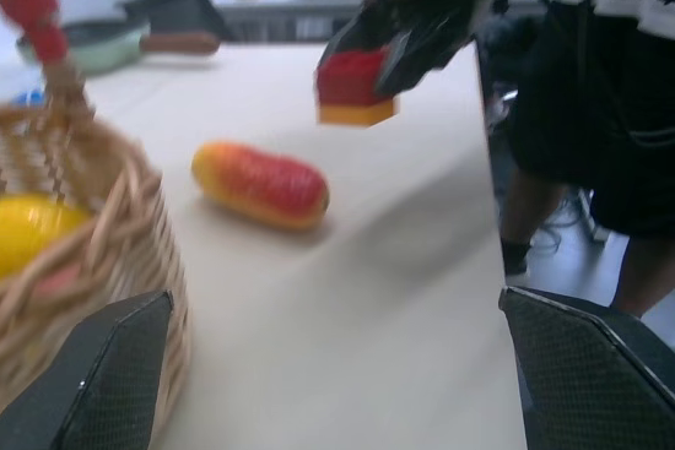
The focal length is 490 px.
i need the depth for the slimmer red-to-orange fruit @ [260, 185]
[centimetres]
32.2 cm

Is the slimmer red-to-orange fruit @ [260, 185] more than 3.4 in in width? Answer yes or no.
No

